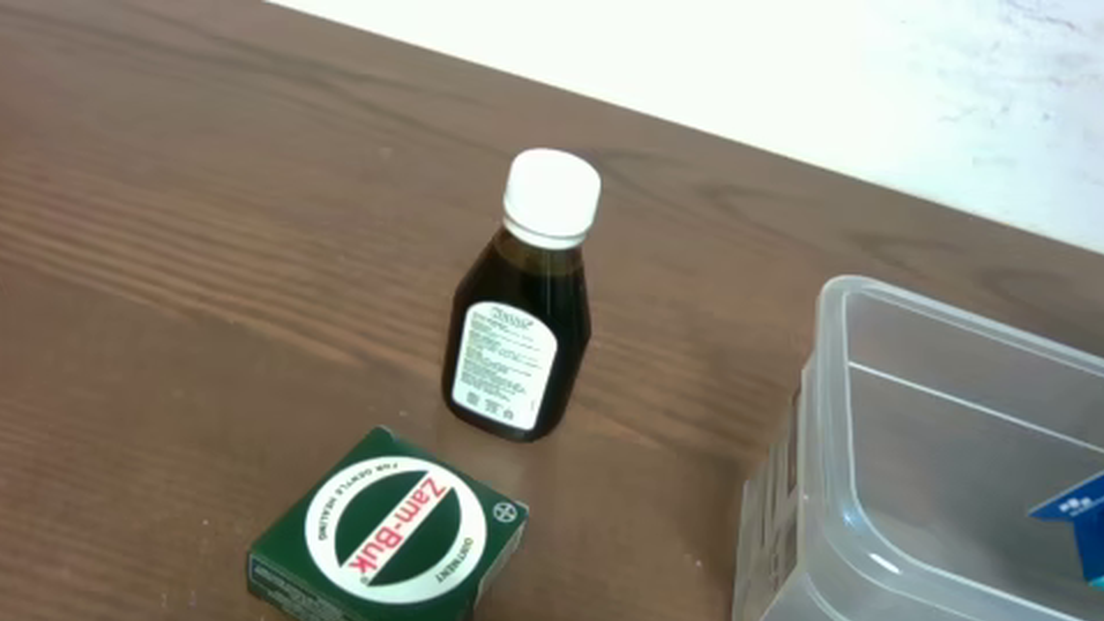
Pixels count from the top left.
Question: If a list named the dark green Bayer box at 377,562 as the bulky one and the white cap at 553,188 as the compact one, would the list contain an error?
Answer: no

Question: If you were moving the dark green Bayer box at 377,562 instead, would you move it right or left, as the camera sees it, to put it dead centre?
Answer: right

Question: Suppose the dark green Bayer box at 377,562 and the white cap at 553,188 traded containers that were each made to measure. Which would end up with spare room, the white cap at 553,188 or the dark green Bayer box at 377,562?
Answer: the white cap

